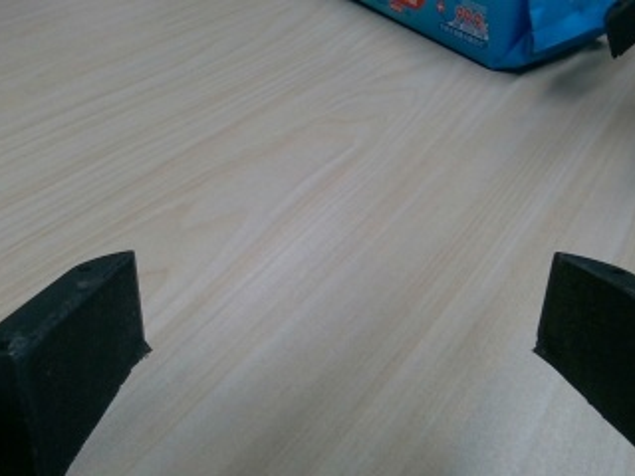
- point (457, 361) distance to camera (millimeters): 141
- range to point (199, 443) (millimeters): 121
- point (564, 141) minus point (284, 316) depth (millimeters): 76
- point (346, 121) distance from lens (millimeters): 234
- depth reading for point (479, 227) (millimeters): 183
